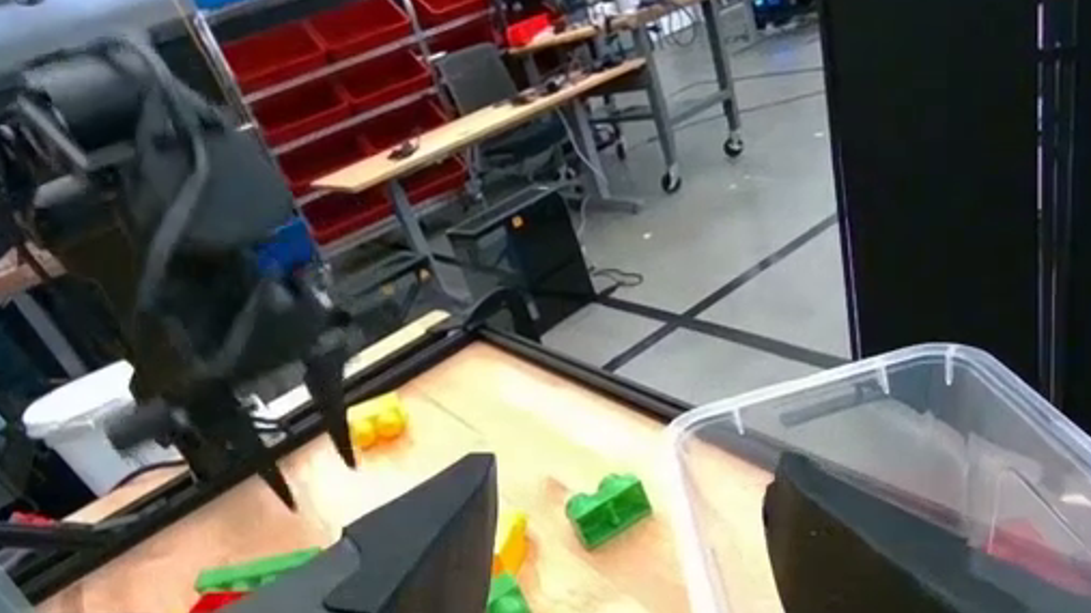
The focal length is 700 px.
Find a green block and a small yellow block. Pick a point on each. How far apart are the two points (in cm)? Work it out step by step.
Green block: at (603, 512), depth ≈ 56.1 cm
Small yellow block: at (508, 558), depth ≈ 56.1 cm
Offset in the image plane ≈ 8.5 cm
Depth offset = 56.1 − 56.1 = 0.0 cm
Straight-line distance = √(offset in the image plane² + depth offset²) = √(8.5² + 0.0²) = 8.5 cm
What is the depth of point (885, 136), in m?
1.44
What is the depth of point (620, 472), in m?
0.64
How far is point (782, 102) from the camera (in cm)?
503.2
